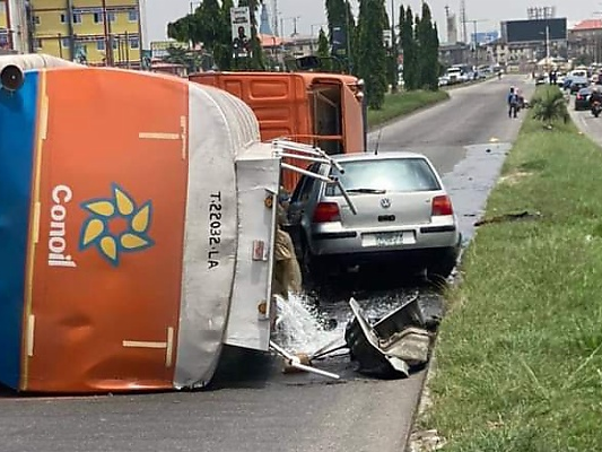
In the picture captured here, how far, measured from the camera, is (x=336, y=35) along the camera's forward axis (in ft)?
203

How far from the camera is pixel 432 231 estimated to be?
13.4 meters

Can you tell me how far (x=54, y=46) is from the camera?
132 ft

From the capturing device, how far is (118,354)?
8.61 metres

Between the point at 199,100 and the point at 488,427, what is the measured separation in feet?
11.2

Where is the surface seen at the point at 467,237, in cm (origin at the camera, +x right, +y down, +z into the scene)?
(233, 17, 1732)

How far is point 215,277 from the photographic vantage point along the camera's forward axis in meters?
8.68

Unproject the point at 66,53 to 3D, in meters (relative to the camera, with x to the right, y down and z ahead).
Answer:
(-7.38, -5.41, 38.85)

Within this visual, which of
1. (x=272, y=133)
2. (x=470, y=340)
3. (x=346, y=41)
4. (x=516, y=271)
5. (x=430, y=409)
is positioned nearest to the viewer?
(x=430, y=409)

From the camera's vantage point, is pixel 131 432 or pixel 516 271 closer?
pixel 131 432

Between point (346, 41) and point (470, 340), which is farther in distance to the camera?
point (346, 41)

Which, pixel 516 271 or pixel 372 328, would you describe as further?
pixel 516 271

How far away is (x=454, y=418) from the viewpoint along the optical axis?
23.2ft

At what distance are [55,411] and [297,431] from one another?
5.71 ft

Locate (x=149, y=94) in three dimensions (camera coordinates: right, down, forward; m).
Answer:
(-1.07, -0.93, 8.75)

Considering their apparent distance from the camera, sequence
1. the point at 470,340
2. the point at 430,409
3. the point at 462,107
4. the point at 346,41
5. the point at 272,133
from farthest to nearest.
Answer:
1. the point at 462,107
2. the point at 346,41
3. the point at 272,133
4. the point at 470,340
5. the point at 430,409

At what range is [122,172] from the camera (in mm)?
8567

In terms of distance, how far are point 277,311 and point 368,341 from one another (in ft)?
3.99

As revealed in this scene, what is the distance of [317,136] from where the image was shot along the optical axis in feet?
64.0

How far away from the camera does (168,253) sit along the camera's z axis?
8.58 m

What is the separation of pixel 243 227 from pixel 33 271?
1.49 m

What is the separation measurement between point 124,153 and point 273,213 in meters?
1.14

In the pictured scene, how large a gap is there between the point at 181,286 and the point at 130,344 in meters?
0.53
